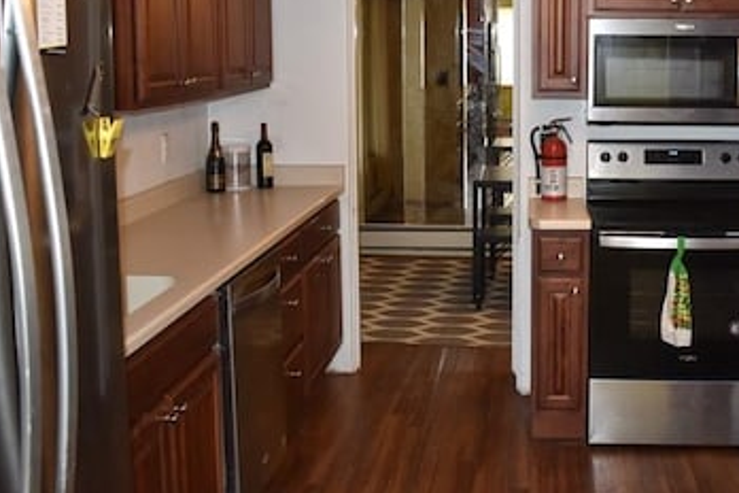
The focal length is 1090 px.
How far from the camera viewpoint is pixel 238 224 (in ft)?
13.1

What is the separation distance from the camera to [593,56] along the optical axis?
422 cm

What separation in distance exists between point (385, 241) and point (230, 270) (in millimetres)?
4900

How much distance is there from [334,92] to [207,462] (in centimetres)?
222

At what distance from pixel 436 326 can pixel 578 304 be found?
6.43 ft

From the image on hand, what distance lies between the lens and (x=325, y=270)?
476 cm

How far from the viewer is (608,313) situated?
4.11 meters

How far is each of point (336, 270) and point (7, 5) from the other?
361 centimetres

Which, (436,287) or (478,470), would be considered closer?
(478,470)

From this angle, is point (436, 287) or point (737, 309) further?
point (436, 287)

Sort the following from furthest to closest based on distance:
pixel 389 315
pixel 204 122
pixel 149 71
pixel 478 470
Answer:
pixel 389 315 → pixel 204 122 → pixel 478 470 → pixel 149 71

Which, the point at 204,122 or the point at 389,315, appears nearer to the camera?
the point at 204,122

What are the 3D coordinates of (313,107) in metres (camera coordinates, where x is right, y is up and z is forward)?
(-0.26, 0.64, 5.01)

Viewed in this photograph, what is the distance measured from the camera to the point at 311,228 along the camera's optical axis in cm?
445

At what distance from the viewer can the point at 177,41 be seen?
12.1 ft

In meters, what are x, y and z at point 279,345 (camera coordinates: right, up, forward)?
(-0.31, -0.34, 3.88)

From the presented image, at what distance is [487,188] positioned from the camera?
637cm

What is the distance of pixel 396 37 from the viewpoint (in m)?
7.98

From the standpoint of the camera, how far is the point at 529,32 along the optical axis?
14.7 feet

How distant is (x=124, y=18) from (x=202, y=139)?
1580mm

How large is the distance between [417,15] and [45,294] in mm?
6636

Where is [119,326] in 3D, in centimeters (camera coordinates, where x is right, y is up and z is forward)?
(-44, -14, 201)

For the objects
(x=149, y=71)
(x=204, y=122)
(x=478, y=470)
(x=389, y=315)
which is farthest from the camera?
(x=389, y=315)
